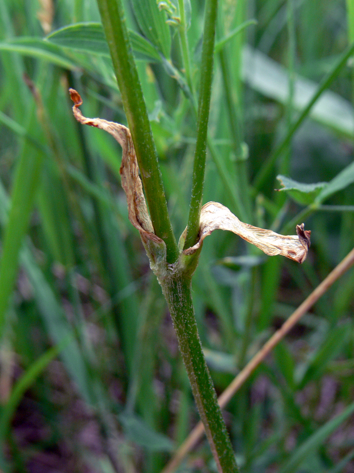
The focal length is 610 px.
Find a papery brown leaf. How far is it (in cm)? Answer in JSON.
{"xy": [124, 171], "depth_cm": 10.9}
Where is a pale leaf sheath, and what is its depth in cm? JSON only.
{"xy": [252, 234], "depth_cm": 11.1}
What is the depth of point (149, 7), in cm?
12.1
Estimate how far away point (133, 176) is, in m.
0.110
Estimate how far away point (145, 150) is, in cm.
10.3
